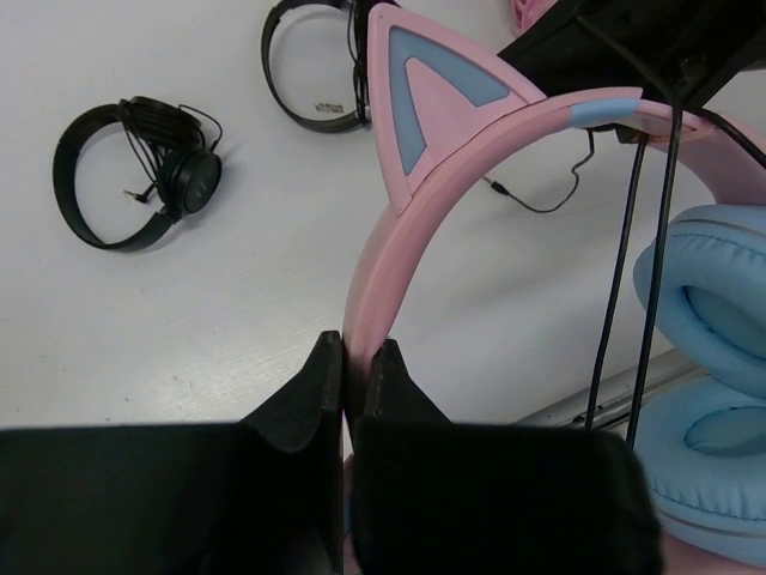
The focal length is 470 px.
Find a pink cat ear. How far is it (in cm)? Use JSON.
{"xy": [439, 86], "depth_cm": 11.8}
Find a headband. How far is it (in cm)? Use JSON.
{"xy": [456, 110], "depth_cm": 11.9}
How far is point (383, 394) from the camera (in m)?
0.094
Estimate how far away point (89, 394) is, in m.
0.464
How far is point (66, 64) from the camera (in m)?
0.518
